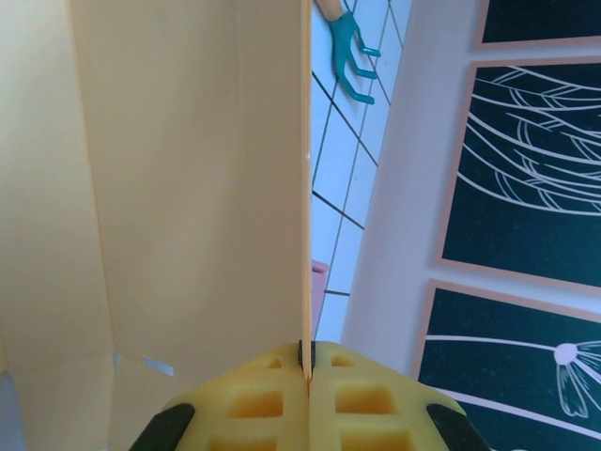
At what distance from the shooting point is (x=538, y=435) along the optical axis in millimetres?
454

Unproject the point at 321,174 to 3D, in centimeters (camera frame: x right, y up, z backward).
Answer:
(2.3, 5.9, -39.9)

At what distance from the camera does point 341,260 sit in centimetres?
49.1

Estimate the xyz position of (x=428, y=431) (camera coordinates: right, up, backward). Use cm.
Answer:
(1.9, -3.0, -5.5)

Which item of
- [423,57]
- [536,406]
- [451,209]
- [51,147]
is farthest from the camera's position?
[423,57]

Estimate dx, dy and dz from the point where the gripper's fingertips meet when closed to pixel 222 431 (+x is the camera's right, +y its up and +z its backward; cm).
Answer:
(-1.4, 0.3, 3.6)

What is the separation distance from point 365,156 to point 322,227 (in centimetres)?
15.0

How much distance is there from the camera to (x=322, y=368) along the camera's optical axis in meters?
0.076

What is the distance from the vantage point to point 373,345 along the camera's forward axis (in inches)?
21.88

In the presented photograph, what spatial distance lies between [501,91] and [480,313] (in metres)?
0.331

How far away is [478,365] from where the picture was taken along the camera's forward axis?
0.496 metres

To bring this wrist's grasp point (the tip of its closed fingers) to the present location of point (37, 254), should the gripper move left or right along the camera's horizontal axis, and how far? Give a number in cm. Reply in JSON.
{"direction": "left", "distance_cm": 11.7}

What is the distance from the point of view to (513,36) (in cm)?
56.3

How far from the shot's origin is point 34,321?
0.163m

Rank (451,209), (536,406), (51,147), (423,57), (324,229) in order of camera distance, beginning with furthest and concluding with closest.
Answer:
(423,57) → (451,209) → (536,406) → (324,229) → (51,147)

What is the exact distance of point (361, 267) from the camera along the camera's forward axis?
0.565 m

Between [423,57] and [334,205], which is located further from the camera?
[423,57]

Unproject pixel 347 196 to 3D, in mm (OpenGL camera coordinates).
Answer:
(61, 42, -476)

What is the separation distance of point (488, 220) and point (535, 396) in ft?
0.769

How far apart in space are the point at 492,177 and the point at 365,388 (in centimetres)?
54.7

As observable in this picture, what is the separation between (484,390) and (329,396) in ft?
1.698

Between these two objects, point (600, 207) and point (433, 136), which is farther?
point (433, 136)

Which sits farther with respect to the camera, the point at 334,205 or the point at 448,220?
the point at 448,220

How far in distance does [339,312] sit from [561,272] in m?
0.294

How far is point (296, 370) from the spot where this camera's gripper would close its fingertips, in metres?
0.019

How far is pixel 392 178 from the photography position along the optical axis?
59.0cm

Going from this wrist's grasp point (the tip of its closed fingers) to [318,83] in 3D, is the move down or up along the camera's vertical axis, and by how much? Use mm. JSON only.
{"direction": "up", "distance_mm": 177}
